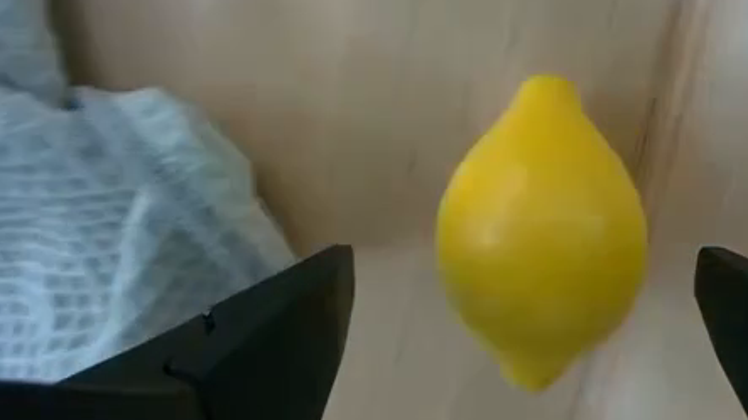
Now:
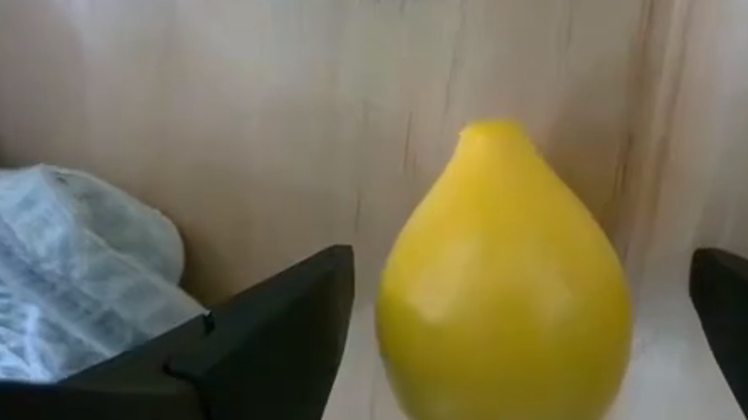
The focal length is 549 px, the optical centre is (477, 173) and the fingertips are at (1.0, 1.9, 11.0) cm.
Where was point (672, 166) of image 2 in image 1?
[685, 142]
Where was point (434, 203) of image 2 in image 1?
[492, 142]
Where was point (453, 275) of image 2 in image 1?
[503, 207]
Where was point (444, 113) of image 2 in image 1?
[499, 76]
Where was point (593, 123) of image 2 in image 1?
[624, 95]
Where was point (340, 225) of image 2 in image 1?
[396, 167]
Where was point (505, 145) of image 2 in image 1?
[558, 98]
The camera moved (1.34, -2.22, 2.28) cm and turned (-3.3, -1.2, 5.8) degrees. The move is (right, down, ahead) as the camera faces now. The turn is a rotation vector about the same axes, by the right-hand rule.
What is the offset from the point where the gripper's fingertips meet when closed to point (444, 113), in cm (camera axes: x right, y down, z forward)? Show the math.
In image 1: (499, 76)
Lens distortion: small
Corrected for the turn = (499, 76) rotated by (3.3, 1.2, -5.8) degrees = (499, 41)
Disparity in y = 41 − 113 = -72 px
Pixels from centre = 41 − 173 = -132 px
Depth = (focal length × move down − pixels from centre × move ahead) ÷ disparity = (549 × (-2.22) − (-132) × 2.28) ÷ (-72) = (-1218.78 − (-300.96)) ÷ (-72) = -917.82 ÷ (-72) = 12.7 cm
Right of the camera = (x − centre x) × depth ÷ focal length = (444 − 477) × 12.7 ÷ 549 = -0.8 cm
Down from the camera = (y − centre y) × depth ÷ focal length = (113 − 173) × 12.7 ÷ 549 = -1.4 cm
Offset = (right, down, depth) − fingertips = (-0.8, -1.4, 12.7) − (1.0, 1.9, 11.0) = (-1.8, -3.3, 1.7) cm
Would closing now pinch that exact spot? no
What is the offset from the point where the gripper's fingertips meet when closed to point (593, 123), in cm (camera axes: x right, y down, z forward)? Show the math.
In image 1: (624, 95)
Lens distortion: small
Corrected for the turn = (624, 95) rotated by (3.3, 1.2, -5.8) degrees = (628, 47)
Disparity in y = 47 − 123 = -76 px
Pixels from centre = 47 − 173 = -126 px
Depth = (focal length × move down − pixels from centre × move ahead) ÷ disparity = (549 × (-2.22) − (-126) × 2.28) ÷ (-76) = (-1218.78 − (-287.28)) ÷ (-76) = -931.5 ÷ (-76) = 12.3 cm
Right of the camera = (x − centre x) × depth ÷ focal length = (593 − 477) × 12.3 ÷ 549 = 2.6 cm
Down from the camera = (y − centre y) × depth ÷ focal length = (123 − 173) × 12.3 ÷ 549 = -1.1 cm
Offset = (right, down, depth) − fingertips = (2.6, -1.1, 12.3) − (1.0, 1.9, 11.0) = (1.6, -3.0, 1.3) cm
Would closing now pinch that exact spot? no
